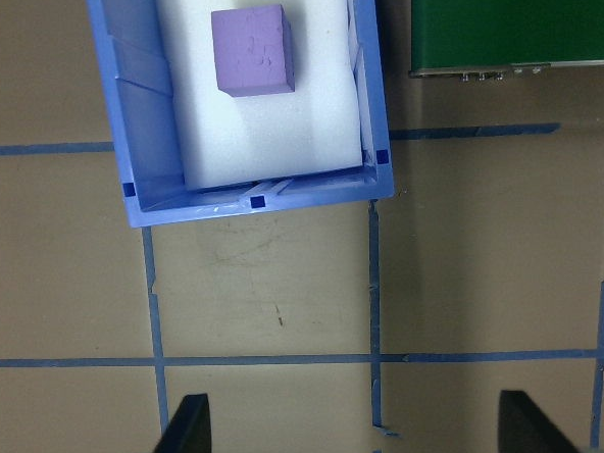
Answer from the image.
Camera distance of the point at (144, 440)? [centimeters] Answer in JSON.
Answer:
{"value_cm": 56.0}
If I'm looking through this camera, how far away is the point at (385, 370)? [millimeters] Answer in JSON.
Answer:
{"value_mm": 518}
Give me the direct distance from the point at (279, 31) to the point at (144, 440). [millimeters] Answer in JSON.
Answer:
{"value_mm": 478}
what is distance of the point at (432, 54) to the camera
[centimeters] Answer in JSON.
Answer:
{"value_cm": 38.8}
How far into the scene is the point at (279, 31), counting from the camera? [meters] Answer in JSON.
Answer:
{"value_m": 0.375}
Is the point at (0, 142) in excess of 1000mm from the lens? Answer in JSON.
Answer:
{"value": false}
